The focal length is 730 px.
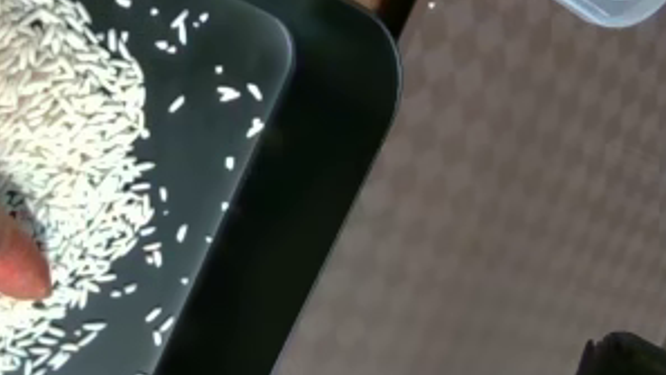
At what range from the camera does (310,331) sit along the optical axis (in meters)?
0.277

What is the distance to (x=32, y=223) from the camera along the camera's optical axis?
0.643 ft

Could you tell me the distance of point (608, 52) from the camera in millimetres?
318

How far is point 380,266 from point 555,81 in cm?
10.4

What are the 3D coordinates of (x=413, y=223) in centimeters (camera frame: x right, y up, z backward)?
(3.0, -1.3, -28.7)

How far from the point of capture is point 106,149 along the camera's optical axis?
0.202 m

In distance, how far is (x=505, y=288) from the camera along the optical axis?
0.337 m

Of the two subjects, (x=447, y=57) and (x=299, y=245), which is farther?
(x=447, y=57)

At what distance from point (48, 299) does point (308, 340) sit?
4.08 inches

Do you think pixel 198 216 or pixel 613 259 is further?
pixel 613 259

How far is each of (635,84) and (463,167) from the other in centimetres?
10.2

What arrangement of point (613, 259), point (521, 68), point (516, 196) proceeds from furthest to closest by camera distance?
1. point (613, 259)
2. point (516, 196)
3. point (521, 68)

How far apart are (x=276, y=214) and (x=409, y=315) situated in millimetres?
99

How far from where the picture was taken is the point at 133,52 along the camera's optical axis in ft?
0.642

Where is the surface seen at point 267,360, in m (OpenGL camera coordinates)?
(-0.020, -0.052, -0.227)

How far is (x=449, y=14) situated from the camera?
259 mm

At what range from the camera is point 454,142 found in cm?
28.4

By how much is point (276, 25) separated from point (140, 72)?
46 millimetres

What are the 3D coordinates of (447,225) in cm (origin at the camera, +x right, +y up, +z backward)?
(4.4, -1.4, -29.9)

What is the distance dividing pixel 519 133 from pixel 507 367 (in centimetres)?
12.0

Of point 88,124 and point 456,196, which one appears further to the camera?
point 456,196

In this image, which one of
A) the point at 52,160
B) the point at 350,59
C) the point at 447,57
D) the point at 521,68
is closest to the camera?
the point at 52,160

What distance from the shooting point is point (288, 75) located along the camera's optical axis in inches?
8.99
